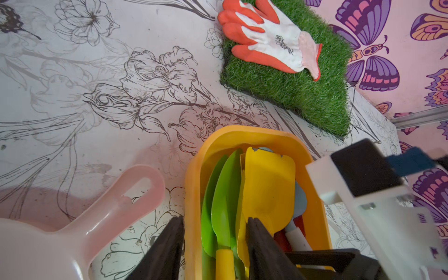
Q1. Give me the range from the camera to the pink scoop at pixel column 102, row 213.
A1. 11.7 cm.

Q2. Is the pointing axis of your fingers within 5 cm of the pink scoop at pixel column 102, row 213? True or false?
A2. False.

